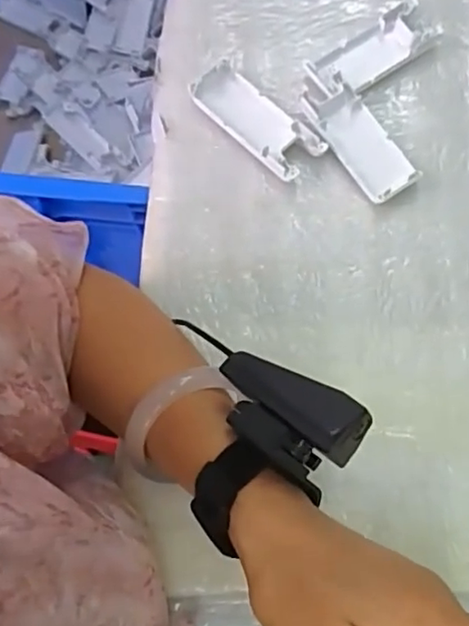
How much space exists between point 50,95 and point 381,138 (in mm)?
517

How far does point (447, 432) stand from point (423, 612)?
6.59 inches

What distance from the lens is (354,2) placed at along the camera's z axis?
0.501 meters

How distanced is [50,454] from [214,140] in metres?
0.273

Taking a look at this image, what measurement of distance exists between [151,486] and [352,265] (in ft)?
0.658

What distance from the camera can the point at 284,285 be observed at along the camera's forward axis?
16.30 inches

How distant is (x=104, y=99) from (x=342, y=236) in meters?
0.428

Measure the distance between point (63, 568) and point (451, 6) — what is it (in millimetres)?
488

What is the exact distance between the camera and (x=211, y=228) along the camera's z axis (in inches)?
17.45

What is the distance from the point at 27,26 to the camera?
0.910m

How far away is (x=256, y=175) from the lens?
45.2 centimetres

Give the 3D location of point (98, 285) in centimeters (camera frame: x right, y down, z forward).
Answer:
(-7.5, -1.1, 35.8)

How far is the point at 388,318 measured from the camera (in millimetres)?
392

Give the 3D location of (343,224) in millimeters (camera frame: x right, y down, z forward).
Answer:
(80, -58, 428)

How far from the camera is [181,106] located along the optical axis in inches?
18.52

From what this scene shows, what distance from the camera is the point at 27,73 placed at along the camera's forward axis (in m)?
0.843

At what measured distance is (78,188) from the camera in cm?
50.8

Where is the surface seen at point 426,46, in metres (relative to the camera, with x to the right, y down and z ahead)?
(0.151, -0.197, 0.481)
